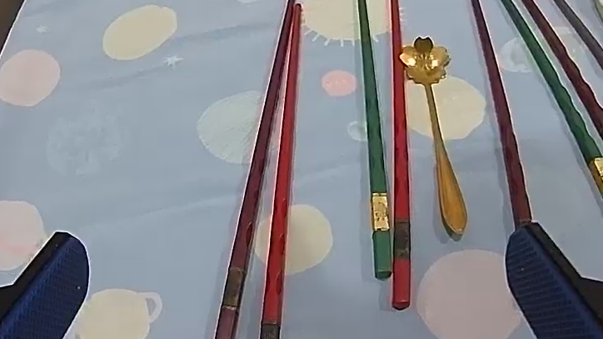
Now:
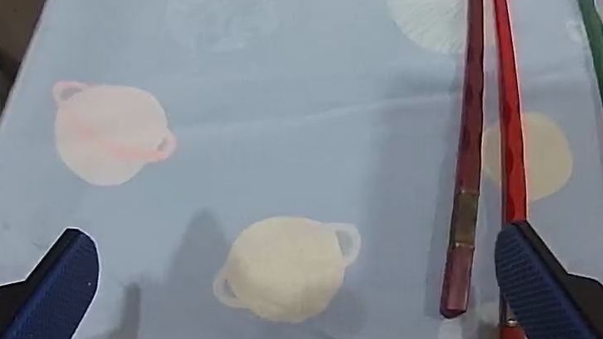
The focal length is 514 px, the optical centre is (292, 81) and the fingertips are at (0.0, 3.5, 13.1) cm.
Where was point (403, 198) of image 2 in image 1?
[193, 274]
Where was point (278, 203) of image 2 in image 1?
[112, 279]
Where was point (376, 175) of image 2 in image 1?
[176, 258]
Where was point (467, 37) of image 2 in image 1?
[255, 149]
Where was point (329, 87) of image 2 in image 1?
[151, 195]
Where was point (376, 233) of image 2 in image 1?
[175, 299]
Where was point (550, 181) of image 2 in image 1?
[309, 259]
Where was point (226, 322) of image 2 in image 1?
out of view
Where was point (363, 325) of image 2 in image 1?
out of view
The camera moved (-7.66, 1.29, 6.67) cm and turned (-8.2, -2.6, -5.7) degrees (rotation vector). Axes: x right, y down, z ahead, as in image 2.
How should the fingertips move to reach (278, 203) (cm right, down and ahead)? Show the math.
Same point in image 1: (112, 279)
Lens distortion: too large to triangulate
Depth ≈ 16.2 cm
Right of the camera = (x - centre x) × depth / focal length = (278 - 292) × 16.2 / 514 = -0.4 cm
Down from the camera = (y - centre y) × depth / focal length = (203 - 81) × 16.2 / 514 = 3.8 cm
Offset = (right, down, depth) - fingertips = (-0.4, 3.8, 16.2) - (0.0, 3.5, 13.1) = (-0.4, 0.3, 3.1) cm
Between the fingers? no
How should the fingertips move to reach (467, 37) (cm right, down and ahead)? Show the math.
Same point in image 1: (255, 149)
Lens distortion: small
Without the rotation = (255, 149) rotated by (8.2, 2.6, 5.7) degrees = (276, 72)
Shift in x = 276 - 467 = -191 px
Pixels from centre = 276 - 292 = -16 px
Depth = (focal length × move right - pixels from centre × move ahead) / shift = (514 × (-7.66) - (-16) × 6.67) / (-191) = (-3937.24 - (-106.72)) / (-191) = -3830.52 / (-191) = 20.1 cm
Right of the camera ≈ 7.1 cm
Down from the camera ≈ -1.8 cm
Offset = (right, down, depth) - fingertips = (7.1, -1.8, 20.1) - (0.0, 3.5, 13.1) = (7.1, -5.3, 7.0) cm
Between the fingers? no
